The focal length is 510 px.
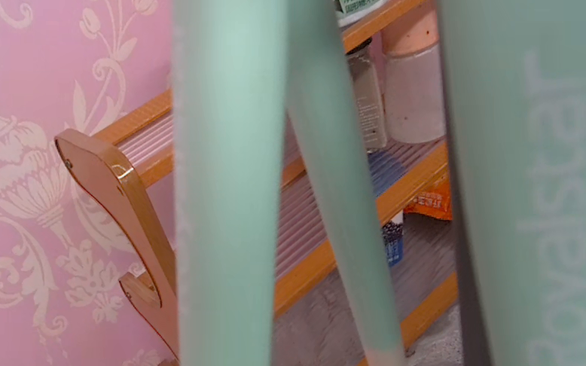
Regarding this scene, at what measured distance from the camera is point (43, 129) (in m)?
0.425

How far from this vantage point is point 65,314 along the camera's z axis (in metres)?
0.468

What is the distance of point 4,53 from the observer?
0.397 m

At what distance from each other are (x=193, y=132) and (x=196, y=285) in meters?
0.016

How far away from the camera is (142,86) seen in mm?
478

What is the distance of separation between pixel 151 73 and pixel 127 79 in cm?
2.4

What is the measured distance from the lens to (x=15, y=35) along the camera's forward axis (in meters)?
0.400

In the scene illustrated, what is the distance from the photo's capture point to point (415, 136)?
50.4 cm

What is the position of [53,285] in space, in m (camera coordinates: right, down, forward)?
(-0.233, 0.091, 0.454)

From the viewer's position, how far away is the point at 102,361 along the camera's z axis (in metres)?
0.503

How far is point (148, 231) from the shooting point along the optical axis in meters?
0.275

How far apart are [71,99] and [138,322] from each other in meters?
0.229

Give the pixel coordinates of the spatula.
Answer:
(224, 221)

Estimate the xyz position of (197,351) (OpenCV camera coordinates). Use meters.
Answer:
(-0.012, 0.019, 0.059)
